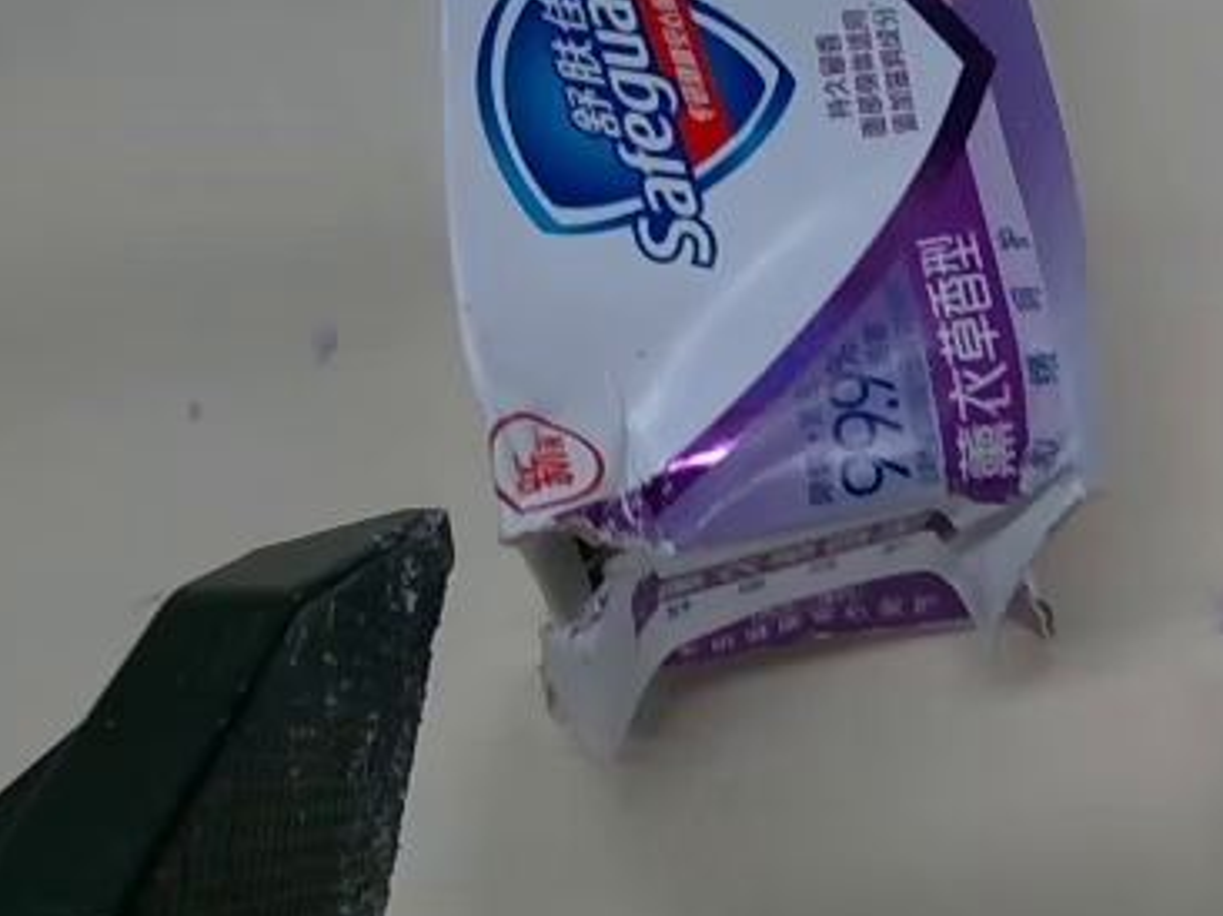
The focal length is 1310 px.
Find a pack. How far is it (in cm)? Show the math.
Pixel: (760, 185)
Opposite edges: (449, 213), (1061, 126)
Size in the image = √((1061 - 449)² + (213 - 126)²) = 618 px
Real size ≈ 5.5 cm
Depth = focal length × real size / size in the image = 1310 × 5.5 / 618 = 11.7 cm
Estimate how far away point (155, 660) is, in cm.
7.0
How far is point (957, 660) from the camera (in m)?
0.14
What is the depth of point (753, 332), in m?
0.11
